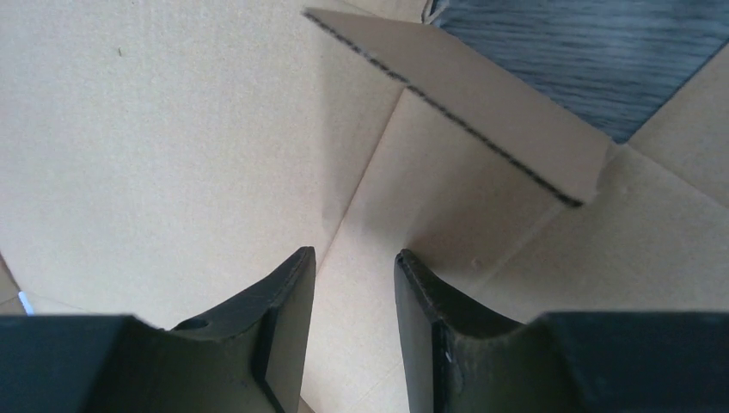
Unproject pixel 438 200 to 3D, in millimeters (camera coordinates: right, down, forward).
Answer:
(28, -4, 130)

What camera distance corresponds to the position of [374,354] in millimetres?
194

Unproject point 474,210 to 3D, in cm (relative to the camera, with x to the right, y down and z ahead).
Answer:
(3.8, 0.0, 12.3)

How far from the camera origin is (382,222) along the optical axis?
15.1cm

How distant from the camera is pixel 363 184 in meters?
0.149

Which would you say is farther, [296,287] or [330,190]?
[330,190]

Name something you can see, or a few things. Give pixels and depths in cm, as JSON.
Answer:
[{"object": "cardboard", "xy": [172, 129], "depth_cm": 19.1}]

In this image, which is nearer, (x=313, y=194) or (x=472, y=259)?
(x=472, y=259)

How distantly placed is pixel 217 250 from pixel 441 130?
0.160m

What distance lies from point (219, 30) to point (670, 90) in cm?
15.3

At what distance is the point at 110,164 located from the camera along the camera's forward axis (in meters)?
0.217

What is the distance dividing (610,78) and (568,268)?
0.175 ft

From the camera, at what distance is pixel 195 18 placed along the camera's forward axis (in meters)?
0.155

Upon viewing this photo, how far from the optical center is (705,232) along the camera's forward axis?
8.8cm

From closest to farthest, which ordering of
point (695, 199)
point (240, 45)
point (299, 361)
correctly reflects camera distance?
1. point (695, 199)
2. point (299, 361)
3. point (240, 45)

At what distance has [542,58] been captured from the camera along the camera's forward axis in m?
0.094

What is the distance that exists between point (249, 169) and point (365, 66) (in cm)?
8.4

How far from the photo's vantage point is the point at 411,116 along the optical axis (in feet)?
0.404
